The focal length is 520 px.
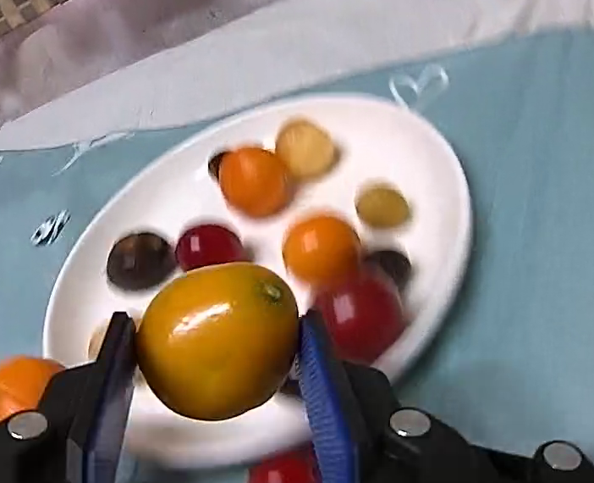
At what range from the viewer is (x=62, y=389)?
8.8cm

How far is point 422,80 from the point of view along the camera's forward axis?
352 millimetres

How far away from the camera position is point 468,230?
0.734 ft

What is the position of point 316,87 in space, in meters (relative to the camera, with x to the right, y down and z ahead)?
(0.017, -0.124, 0.412)

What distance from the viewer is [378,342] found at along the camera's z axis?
0.663 ft

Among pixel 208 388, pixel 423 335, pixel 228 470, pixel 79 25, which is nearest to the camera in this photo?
pixel 208 388

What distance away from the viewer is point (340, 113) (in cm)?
33.6

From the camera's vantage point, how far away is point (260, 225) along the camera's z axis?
1.079ft

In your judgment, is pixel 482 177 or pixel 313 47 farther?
pixel 313 47

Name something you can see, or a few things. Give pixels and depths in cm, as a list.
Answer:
- red cherry tomato (283, 480): 19.0 cm
- yellow-orange fruit (220, 341): 11.6 cm

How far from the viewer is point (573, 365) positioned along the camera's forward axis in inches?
7.13

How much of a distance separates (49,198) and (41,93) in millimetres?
912

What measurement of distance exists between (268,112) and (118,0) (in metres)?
0.878

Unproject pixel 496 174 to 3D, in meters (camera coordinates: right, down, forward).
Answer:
(0.108, -0.033, 0.264)

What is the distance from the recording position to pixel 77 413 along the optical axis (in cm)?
8.0

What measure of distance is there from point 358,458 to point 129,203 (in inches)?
12.79

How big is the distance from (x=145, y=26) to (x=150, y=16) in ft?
0.097

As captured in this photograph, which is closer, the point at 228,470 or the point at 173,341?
the point at 173,341
